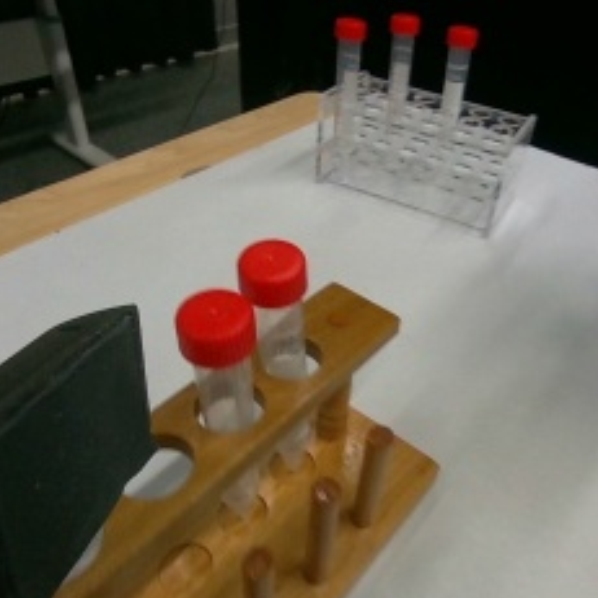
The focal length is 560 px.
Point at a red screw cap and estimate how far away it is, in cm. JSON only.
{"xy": [216, 314], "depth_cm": 14.8}
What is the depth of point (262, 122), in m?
0.612
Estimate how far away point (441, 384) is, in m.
0.315
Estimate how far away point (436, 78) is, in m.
1.088
